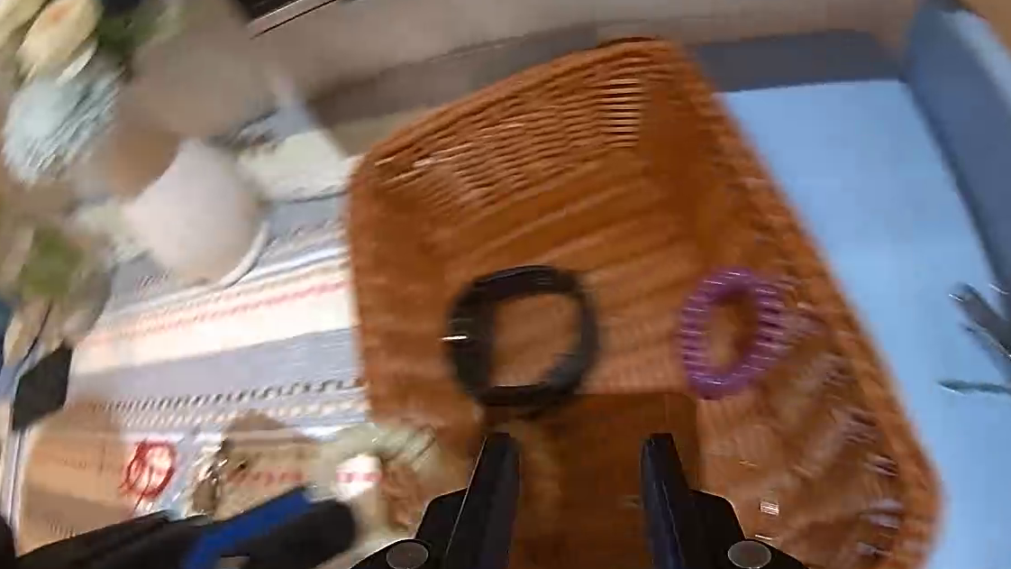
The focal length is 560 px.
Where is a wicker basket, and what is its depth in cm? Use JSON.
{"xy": [603, 165], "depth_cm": 31.1}
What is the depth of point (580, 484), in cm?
23.4
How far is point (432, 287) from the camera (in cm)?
28.1
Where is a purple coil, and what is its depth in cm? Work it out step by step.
Position in the image: (728, 283)
Endpoints: (727, 269), (736, 392)
Size in the image = sqrt((736 - 727)^2 + (392 - 269)^2) = 123 px
True size: about 5.2 cm
Distance from the camera = focal length * true size / size in the image = 560 * 5.2 / 123 = 23.7 cm
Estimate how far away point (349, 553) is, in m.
0.16
